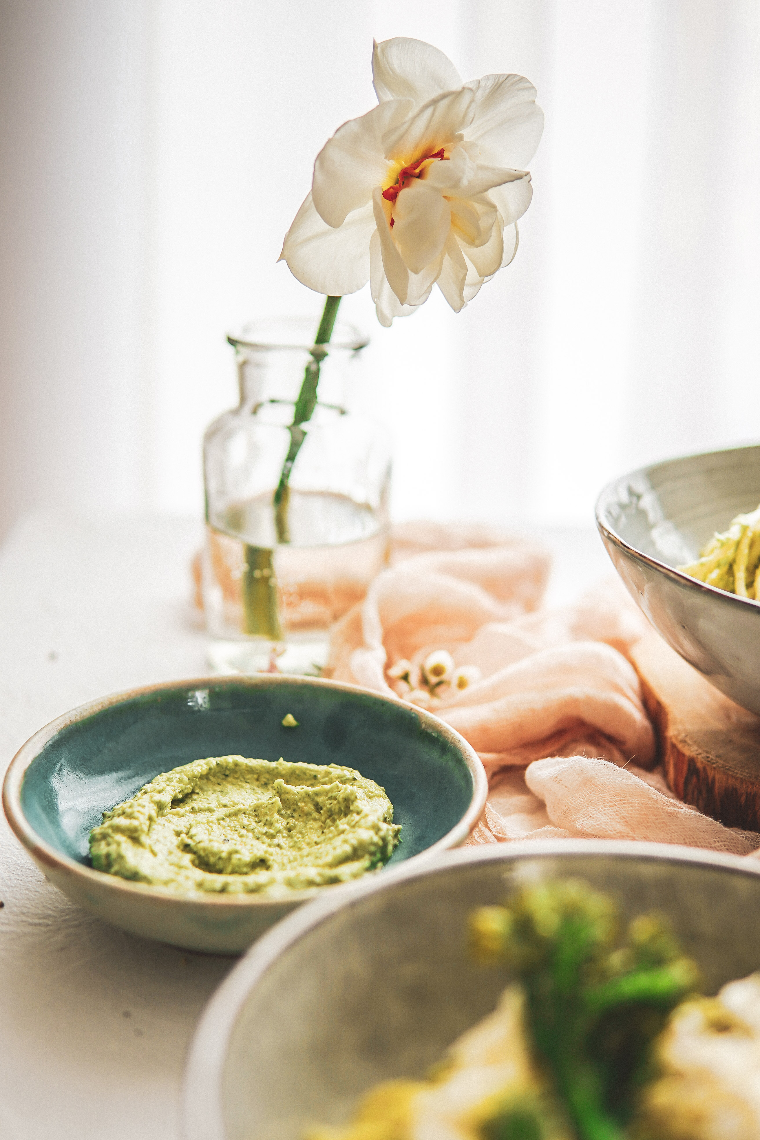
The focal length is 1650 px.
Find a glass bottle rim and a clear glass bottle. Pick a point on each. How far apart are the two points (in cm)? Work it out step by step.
Glass bottle rim: at (293, 334), depth ≈ 52.6 cm
Clear glass bottle: at (321, 504), depth ≈ 52.0 cm
Offset across the image ≈ 5.5 cm
Depth offset = 52.6 - 52.0 = 0.6 cm
Straight-line distance = √(offset across the image² + depth offset²) = √(5.5² + 0.6²) = 5.5 cm
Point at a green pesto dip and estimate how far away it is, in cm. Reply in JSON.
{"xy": [247, 827], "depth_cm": 38.8}
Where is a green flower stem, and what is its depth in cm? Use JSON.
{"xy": [302, 415], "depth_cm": 48.4}
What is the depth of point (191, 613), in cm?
58.0
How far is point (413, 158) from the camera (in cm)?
40.7
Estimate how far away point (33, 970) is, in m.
0.371
